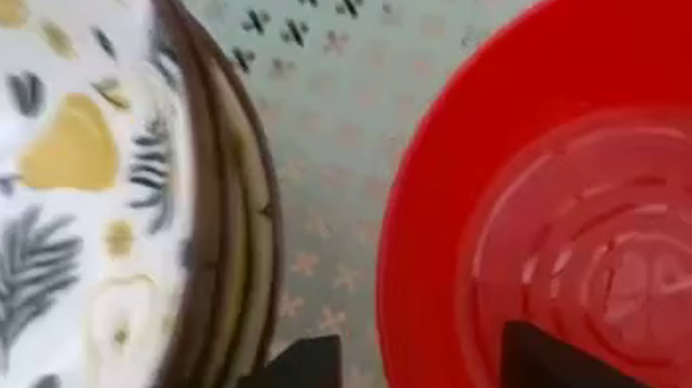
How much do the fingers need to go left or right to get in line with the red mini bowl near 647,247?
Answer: Best guess: 5.5 cm to the right.
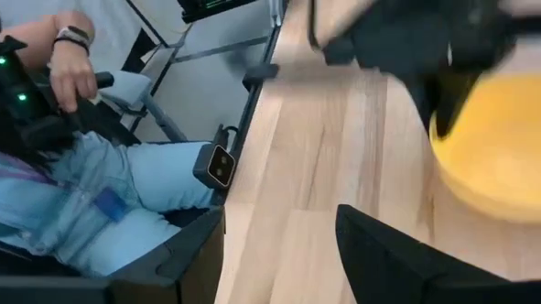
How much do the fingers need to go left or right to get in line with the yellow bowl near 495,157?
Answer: Best guess: 20.6 cm to the right.
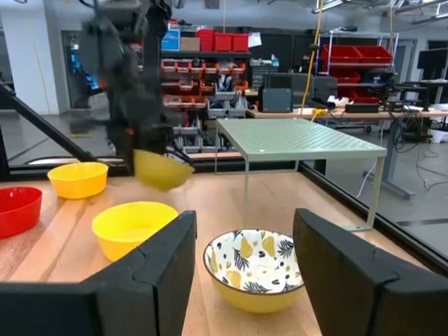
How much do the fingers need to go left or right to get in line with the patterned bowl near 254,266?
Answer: Best guess: 4.0 cm to the right.
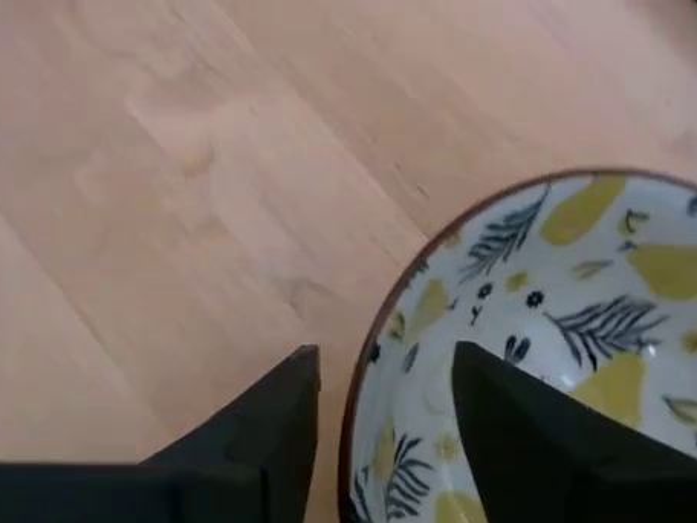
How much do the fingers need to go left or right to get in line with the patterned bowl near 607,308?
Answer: Best guess: 6.1 cm to the right.
